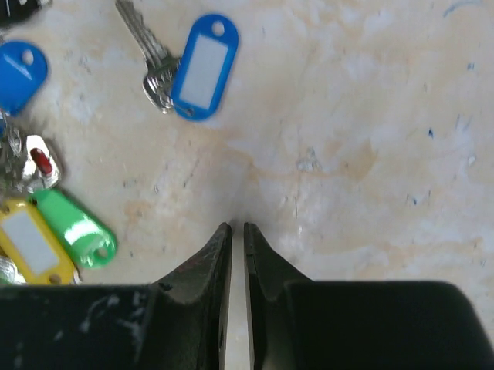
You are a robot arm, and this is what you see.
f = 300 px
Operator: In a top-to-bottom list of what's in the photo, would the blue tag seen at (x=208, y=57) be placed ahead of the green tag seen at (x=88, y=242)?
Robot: yes
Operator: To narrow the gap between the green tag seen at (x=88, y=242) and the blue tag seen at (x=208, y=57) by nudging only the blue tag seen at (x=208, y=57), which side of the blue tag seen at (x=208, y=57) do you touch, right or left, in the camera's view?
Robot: right
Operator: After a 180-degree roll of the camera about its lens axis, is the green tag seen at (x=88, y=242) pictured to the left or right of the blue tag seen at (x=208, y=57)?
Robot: right
